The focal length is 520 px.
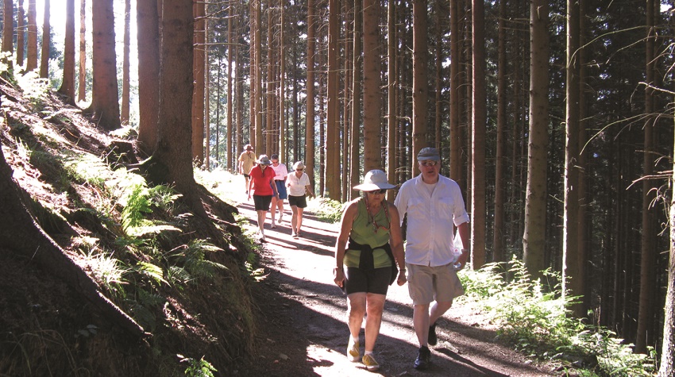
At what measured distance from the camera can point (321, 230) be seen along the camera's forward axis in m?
16.4

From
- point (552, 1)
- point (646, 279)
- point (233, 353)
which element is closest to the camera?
point (233, 353)

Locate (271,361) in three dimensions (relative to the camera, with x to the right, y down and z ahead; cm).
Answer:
(-69, 180, 536)

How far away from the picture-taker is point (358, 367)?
550 cm

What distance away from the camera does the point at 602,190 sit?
77.4ft

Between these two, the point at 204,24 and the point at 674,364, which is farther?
the point at 204,24

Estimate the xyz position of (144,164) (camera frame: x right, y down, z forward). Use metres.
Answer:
(-2.87, -0.36, 7.69)

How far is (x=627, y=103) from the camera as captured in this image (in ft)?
67.6

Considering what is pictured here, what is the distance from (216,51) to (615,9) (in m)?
34.8

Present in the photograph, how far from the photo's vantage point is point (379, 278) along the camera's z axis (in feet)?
17.5

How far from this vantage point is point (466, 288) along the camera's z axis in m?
9.14

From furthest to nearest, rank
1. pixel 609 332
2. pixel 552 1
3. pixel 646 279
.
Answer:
1. pixel 552 1
2. pixel 646 279
3. pixel 609 332

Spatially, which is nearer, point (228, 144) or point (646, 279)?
point (646, 279)

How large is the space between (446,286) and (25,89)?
833 centimetres

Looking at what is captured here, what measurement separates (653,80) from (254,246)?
11.6 metres

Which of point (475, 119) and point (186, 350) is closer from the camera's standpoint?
point (186, 350)

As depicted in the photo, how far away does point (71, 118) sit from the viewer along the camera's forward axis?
941 centimetres

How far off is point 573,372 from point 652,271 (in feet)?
40.2

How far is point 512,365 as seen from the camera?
5984 millimetres

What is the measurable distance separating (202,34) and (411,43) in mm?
10567

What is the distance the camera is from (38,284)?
10.5 feet

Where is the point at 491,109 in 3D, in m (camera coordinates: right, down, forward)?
(7.79, -3.99, 26.16)

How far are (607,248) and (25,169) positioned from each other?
26135 millimetres
